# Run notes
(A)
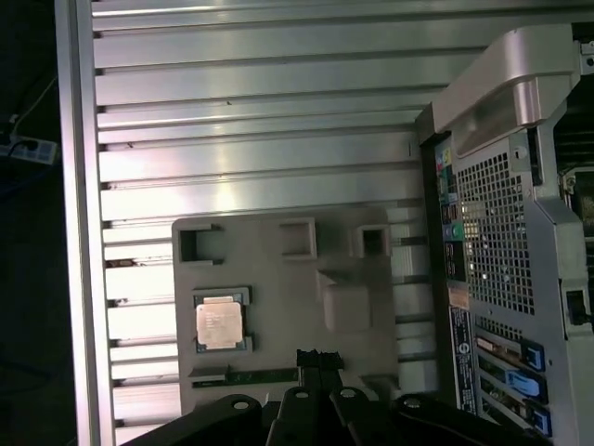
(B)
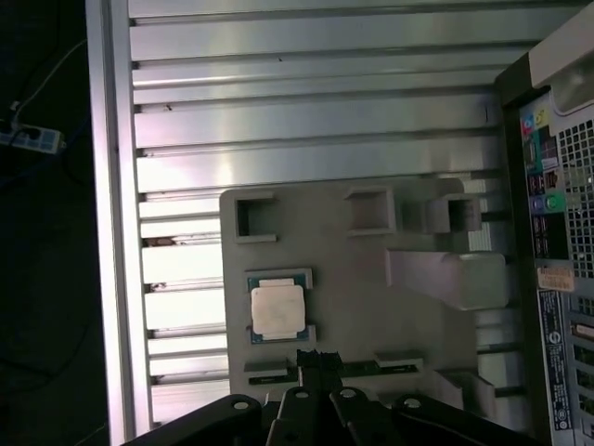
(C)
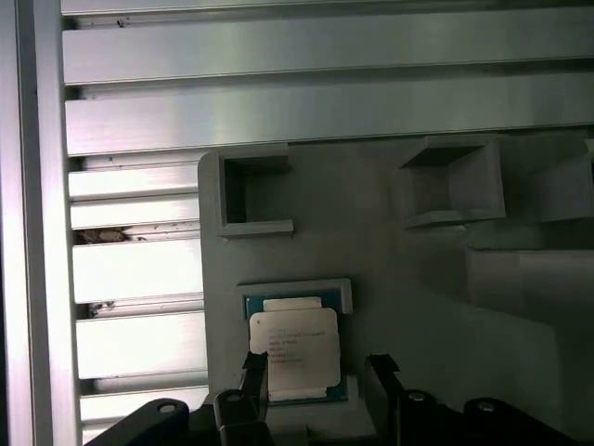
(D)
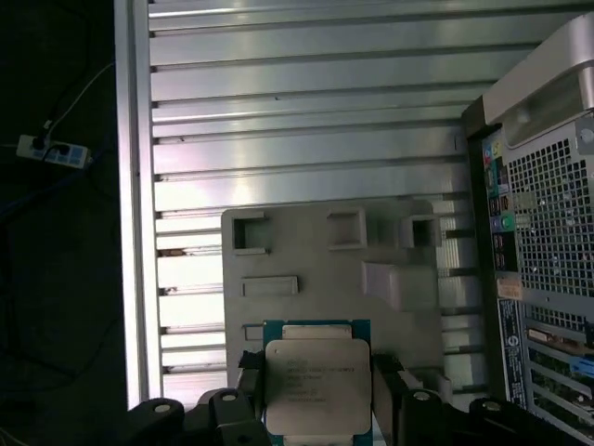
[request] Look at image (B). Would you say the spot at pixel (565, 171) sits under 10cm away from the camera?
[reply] no
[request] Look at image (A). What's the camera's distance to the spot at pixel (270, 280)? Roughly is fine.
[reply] It's roughly 37cm from the lens.
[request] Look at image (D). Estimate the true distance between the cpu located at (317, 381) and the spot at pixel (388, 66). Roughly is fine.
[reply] The distance is about 35cm.
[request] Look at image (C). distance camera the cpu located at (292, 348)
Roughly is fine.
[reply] Somewhere near 18cm.
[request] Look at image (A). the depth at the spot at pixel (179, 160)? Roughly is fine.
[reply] 37cm, roughly.
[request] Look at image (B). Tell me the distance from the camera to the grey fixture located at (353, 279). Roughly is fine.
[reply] 32cm or so.
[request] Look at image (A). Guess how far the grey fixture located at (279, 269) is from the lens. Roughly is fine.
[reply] Looks like 37cm.
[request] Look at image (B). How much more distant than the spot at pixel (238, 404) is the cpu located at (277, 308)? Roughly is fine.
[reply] Roughly 19cm.
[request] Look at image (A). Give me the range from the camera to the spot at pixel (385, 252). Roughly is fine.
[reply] Somewhere near 34cm.
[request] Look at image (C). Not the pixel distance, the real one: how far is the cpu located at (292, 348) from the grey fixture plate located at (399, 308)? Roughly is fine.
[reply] About 6cm.
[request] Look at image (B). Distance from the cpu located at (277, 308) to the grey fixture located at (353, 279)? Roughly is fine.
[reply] Best guess: 7cm.
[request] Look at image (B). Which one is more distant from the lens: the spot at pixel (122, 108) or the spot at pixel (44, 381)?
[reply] The spot at pixel (44, 381) is further away.
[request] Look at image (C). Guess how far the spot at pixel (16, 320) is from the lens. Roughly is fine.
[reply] About 19cm.
